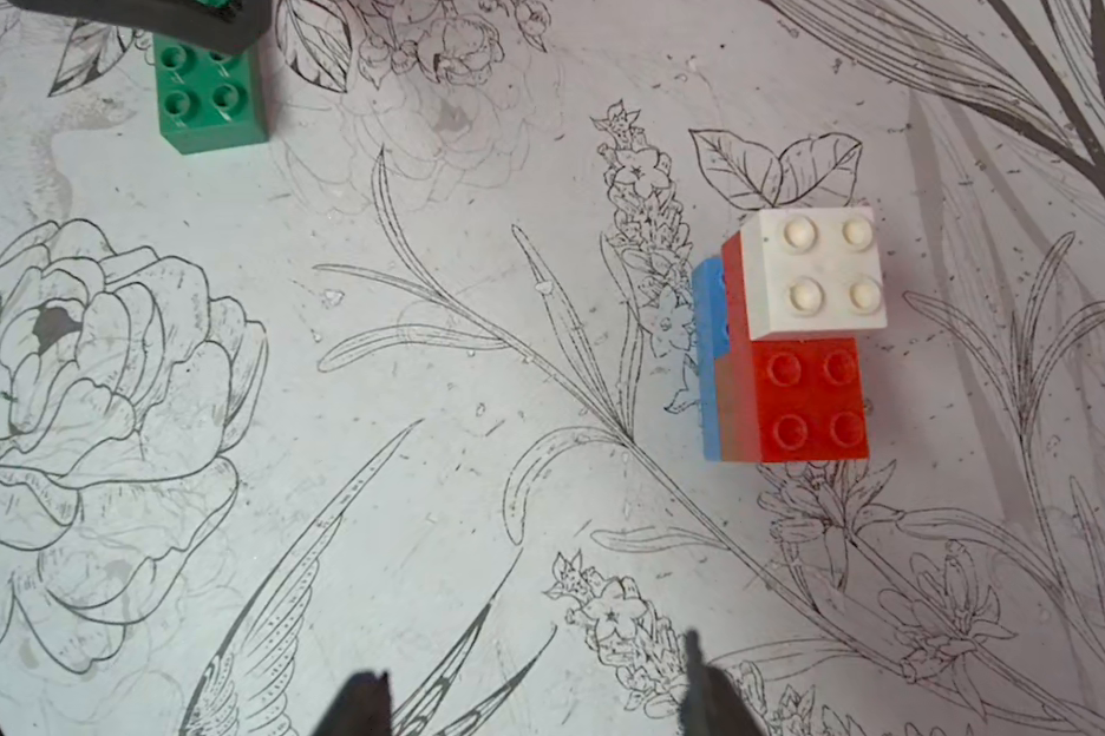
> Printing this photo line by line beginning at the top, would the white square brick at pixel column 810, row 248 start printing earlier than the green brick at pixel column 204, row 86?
no
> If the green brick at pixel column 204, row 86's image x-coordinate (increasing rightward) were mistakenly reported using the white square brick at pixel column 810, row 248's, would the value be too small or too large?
too large
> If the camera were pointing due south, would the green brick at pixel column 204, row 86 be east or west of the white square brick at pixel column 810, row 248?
east
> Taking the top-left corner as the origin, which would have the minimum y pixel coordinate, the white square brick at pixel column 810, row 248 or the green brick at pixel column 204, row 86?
the green brick
